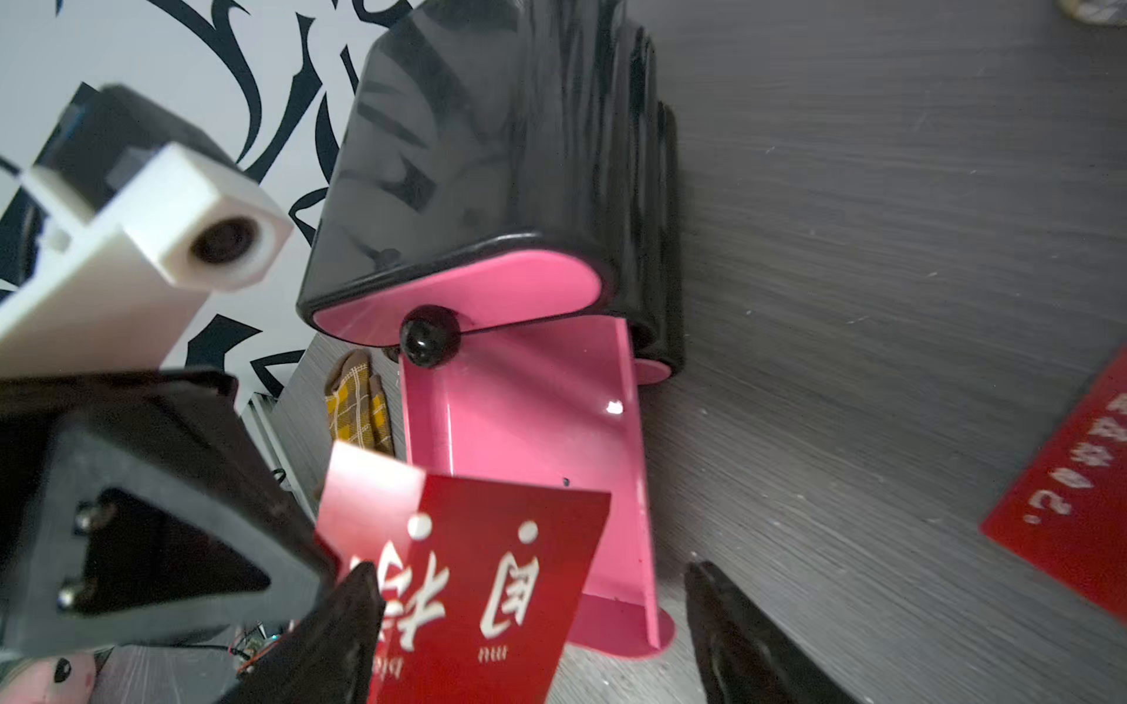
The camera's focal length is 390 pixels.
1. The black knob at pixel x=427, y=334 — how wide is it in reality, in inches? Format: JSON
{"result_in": 1.1}
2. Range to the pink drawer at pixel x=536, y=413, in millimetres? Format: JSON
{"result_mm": 262}
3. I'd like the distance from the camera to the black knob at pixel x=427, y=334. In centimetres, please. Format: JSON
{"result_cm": 18.1}
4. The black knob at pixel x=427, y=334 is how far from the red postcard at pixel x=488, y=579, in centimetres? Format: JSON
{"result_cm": 10.0}
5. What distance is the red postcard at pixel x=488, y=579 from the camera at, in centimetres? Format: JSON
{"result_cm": 12.6}
